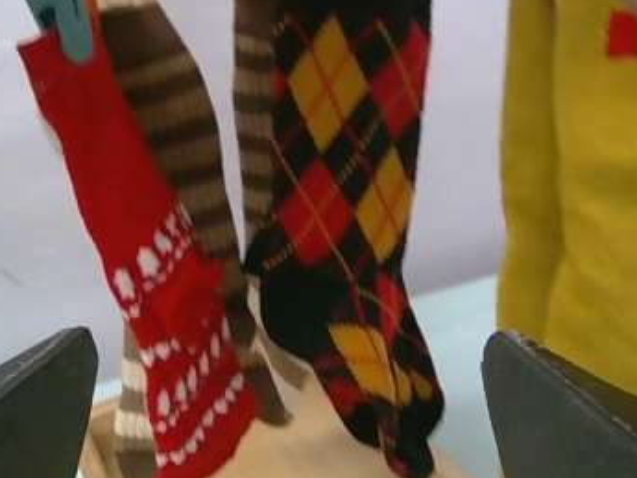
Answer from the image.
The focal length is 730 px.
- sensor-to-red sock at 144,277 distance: 31.9 centimetres.
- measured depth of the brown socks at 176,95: 36.5 centimetres.
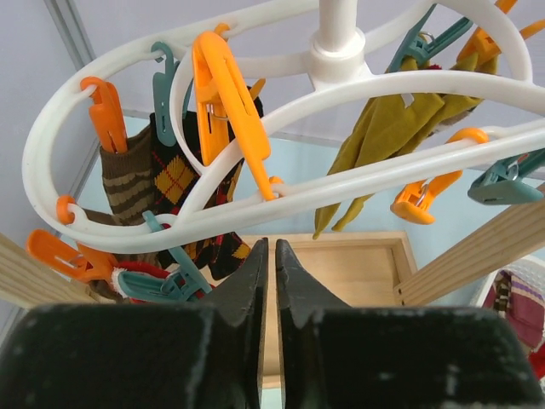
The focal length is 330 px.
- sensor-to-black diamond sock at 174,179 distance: 25.5 centimetres.
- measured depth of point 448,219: 70.8 centimetres.
